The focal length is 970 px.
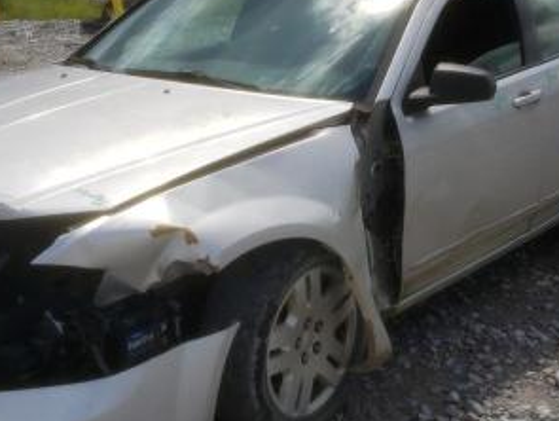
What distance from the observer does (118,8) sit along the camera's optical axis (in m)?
15.4

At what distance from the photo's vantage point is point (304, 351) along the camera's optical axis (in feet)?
11.0

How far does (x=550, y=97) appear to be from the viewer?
461 centimetres

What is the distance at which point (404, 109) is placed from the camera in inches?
146

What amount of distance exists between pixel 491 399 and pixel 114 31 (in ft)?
7.93

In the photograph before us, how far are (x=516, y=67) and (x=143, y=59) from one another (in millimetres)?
1707

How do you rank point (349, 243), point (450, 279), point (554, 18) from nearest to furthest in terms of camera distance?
point (349, 243) < point (450, 279) < point (554, 18)

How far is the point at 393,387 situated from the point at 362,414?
0.26 meters

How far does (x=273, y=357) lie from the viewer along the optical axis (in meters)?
3.23

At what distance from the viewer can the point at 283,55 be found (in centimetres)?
394

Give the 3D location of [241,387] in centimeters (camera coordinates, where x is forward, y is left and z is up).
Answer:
(311, 12, -57)

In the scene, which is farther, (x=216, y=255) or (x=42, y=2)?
(x=42, y=2)

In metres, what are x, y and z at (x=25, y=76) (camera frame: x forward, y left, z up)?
(4.26, 1.11, 0.58)

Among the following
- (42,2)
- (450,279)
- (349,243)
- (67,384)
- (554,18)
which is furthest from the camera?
(42,2)

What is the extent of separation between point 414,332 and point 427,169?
0.93m

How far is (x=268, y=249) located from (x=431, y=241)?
99 centimetres

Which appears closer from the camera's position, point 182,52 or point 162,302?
point 162,302

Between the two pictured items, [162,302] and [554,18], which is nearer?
[162,302]

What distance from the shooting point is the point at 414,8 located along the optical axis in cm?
396

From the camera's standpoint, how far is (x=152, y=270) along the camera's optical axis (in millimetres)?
2748

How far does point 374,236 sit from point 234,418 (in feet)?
2.84

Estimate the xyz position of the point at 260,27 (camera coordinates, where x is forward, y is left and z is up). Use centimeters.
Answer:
(414, 8, 78)

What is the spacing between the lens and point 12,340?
269 cm
